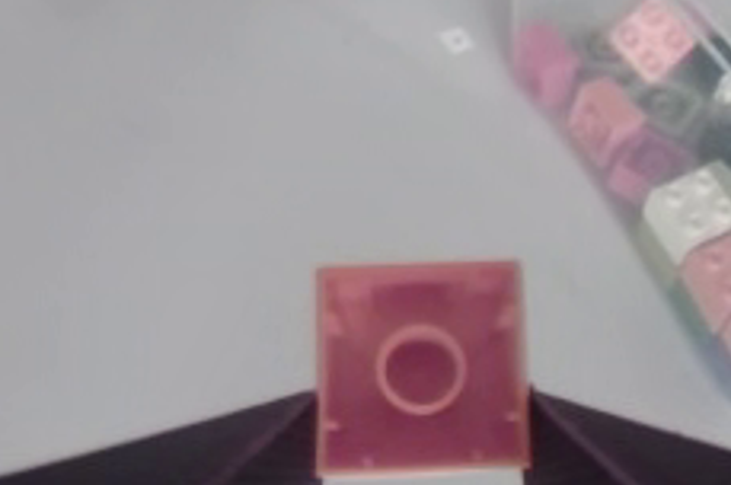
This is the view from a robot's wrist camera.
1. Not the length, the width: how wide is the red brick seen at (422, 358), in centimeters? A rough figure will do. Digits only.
3
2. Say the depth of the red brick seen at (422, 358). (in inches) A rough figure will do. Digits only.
4
